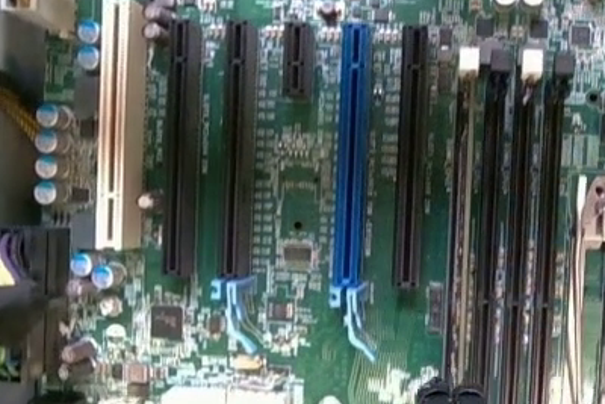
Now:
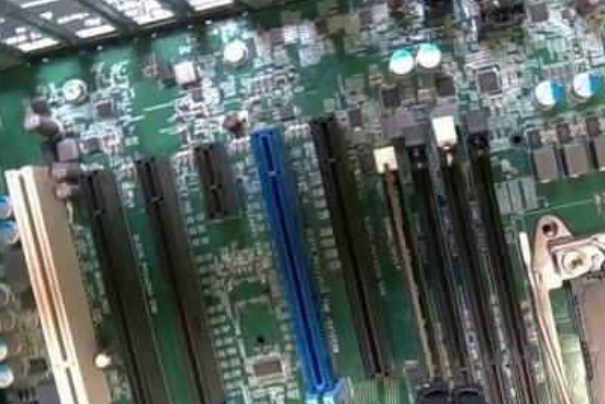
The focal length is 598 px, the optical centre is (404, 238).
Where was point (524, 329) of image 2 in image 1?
[553, 280]
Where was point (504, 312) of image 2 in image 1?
[539, 259]
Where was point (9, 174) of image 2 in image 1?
[107, 0]
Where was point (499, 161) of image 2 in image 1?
[572, 113]
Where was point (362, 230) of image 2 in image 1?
[424, 145]
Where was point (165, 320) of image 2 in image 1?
[213, 182]
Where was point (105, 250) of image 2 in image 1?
[176, 97]
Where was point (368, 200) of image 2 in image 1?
[437, 117]
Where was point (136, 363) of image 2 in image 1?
[176, 214]
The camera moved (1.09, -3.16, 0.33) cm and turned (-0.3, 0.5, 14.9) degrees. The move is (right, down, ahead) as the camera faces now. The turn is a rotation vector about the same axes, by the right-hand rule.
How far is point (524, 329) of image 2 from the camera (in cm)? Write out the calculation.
Match in image 1: (553, 280)
Lens distortion: small
Without the rotation = (553, 280) rotated by (0.3, -0.5, -14.9) degrees = (553, 238)
Disparity in y = 238 − 329 = -91 px
Pixels from centre = 238 − 238 = 0 px
Depth = (focal length × move down − pixels from centre × move ahead) ÷ disparity = (598 × (-3.16) − 0 × 0.33) ÷ (-91) = (-1889.68 − 0) ÷ (-91) = -1889.68 ÷ (-91) = 20.8 cm
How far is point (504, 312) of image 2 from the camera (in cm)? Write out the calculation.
Match in image 1: (539, 259)
Lens distortion: small
Without the rotation = (539, 259) rotated by (0.3, -0.5, -14.9) degrees = (534, 221)
Disparity in y = 221 − 312 = -91 px
Pixels from centre = 221 − 238 = -17 px
Depth = (focal length × move down − pixels from centre × move ahead) ÷ disparity = (598 × (-3.16) − (-17) × 0.33) ÷ (-91) = (-1889.68 − (-5.61)) ÷ (-91) = -1884.07 ÷ (-91) = 20.7 cm
